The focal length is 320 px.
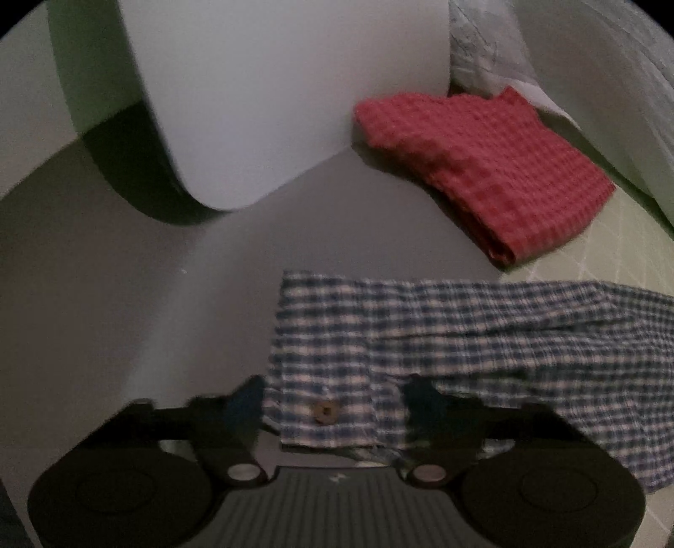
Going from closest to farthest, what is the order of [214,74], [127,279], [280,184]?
[214,74] → [127,279] → [280,184]

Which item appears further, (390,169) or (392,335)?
(390,169)

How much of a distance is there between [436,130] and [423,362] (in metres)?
0.20

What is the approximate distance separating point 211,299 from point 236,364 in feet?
0.16

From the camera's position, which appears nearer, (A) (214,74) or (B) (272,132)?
(A) (214,74)

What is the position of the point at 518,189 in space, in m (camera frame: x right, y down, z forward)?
(0.138, -0.091, 0.210)

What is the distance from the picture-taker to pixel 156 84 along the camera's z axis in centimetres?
12.8

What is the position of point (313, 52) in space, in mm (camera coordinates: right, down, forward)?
(-24, -199, 190)

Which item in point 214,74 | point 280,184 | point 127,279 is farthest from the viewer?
point 280,184

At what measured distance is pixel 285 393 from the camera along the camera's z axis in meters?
0.15

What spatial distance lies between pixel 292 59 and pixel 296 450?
259mm

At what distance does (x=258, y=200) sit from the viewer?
0.786 ft

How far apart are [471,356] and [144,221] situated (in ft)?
0.88

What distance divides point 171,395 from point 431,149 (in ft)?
0.82

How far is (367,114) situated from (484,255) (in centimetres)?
16.0

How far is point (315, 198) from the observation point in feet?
0.79

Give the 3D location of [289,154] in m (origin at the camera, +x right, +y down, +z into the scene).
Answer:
(-0.045, -0.123, 0.237)

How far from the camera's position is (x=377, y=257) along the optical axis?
8.15 inches

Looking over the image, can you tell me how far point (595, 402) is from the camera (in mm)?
148

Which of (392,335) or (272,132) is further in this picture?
(272,132)

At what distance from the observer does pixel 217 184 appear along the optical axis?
206mm

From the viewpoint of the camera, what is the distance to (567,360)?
15.1 cm

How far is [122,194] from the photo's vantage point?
0.22 meters
